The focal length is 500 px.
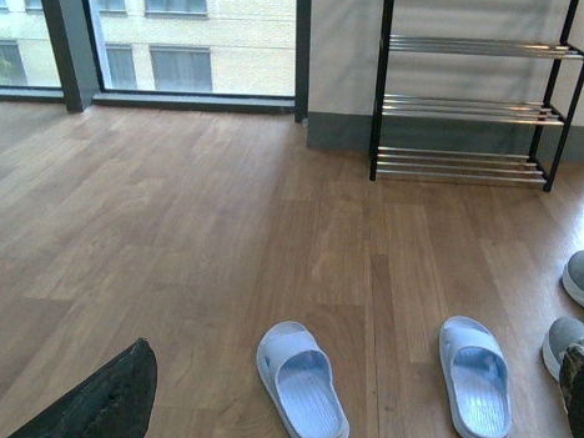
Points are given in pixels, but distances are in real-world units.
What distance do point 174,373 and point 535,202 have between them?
0.995 metres

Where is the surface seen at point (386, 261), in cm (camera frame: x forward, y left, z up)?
(101.9, -19.5, -8.8)

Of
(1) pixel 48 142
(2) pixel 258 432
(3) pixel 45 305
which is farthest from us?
(1) pixel 48 142

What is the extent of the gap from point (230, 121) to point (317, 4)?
0.558 meters

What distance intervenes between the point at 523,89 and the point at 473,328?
94.3 cm

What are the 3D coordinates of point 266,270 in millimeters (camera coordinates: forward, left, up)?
(998, 51, -104)

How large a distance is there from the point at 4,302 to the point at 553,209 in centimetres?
123.6

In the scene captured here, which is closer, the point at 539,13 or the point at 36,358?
the point at 36,358

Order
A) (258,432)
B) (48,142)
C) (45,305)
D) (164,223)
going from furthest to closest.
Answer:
(48,142)
(164,223)
(45,305)
(258,432)

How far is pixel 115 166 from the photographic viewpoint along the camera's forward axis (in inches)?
57.53

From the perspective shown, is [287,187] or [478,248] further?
[287,187]

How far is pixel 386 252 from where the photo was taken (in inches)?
41.30

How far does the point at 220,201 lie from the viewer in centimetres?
126.2

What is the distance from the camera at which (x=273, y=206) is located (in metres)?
1.240

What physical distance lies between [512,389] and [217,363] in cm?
45.2

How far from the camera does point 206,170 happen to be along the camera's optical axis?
1434mm

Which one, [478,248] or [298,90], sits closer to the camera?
[478,248]

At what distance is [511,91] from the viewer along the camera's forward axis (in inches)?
57.52

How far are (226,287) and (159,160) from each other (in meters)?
0.682

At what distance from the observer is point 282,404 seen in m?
0.690

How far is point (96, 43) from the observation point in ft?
6.648

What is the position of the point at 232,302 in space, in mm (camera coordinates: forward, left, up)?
(906, 107, -153)

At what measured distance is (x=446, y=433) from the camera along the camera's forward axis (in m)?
0.658
